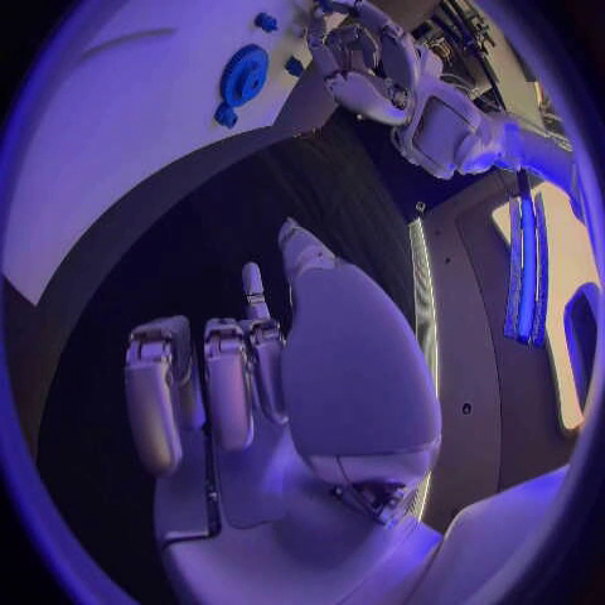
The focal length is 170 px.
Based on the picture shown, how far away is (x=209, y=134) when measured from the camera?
143mm

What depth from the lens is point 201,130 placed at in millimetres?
128

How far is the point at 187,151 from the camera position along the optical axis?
133mm

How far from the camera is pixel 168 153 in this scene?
0.362 ft

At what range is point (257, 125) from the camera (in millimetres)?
214
